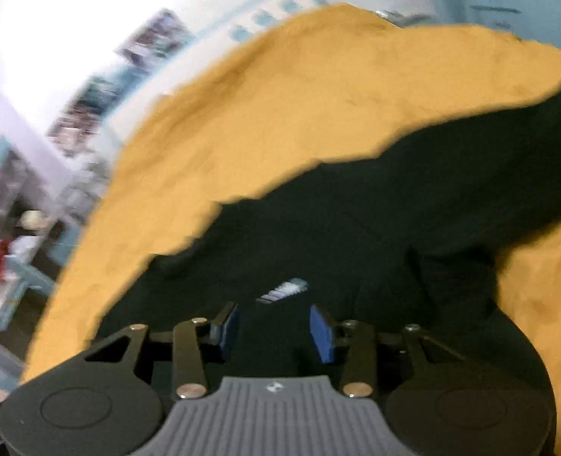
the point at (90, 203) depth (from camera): 62.9 inches.
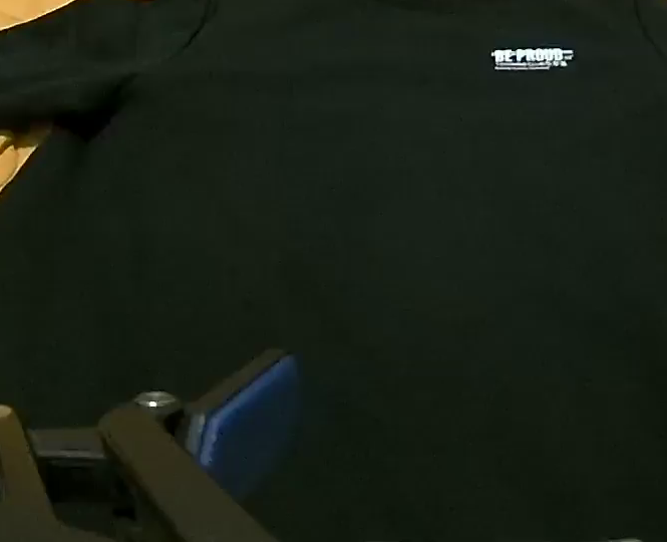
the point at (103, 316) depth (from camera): 17.9 inches.
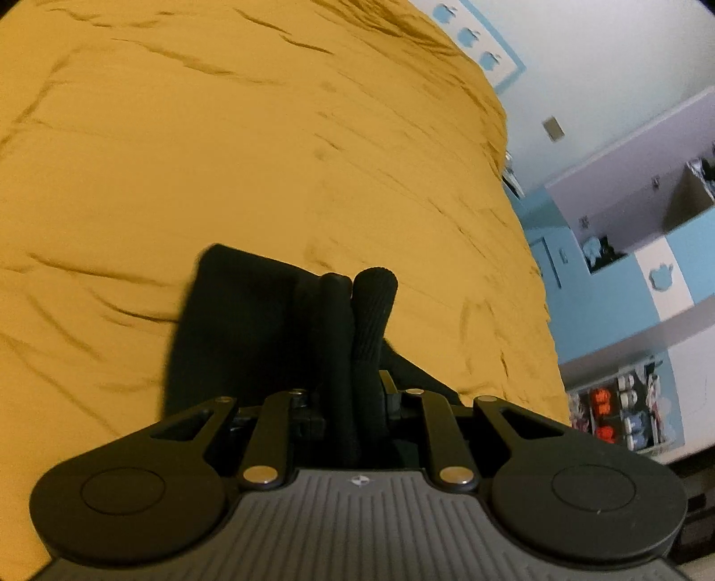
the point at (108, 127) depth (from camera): 8.7 inches.
